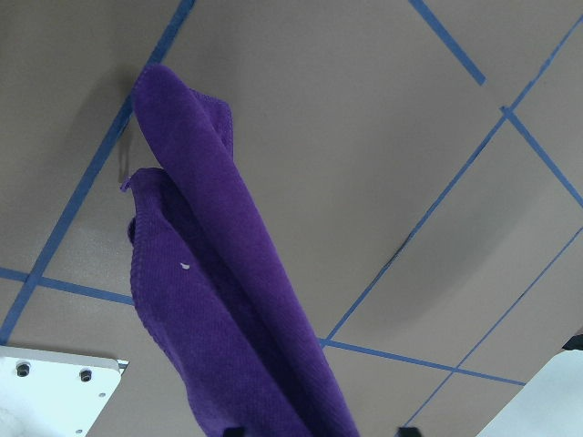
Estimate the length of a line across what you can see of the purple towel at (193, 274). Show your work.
True size ~ 7.3 cm
Edge pixels: (134, 298), (272, 243)
Apparent size = sqrt((272 - 134)**2 + (298 - 243)**2) = 149 px
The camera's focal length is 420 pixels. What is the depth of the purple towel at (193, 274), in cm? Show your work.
Depth = focal length * true size / apparent size = 420 * 7.3 / 149 = 20.6 cm
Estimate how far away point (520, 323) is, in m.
0.90
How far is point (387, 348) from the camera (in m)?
0.71
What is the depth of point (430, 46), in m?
0.43
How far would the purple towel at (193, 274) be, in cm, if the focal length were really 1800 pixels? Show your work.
Depth = focal length * true size / apparent size = 1800 * 7.3 / 149 = 88.2 cm
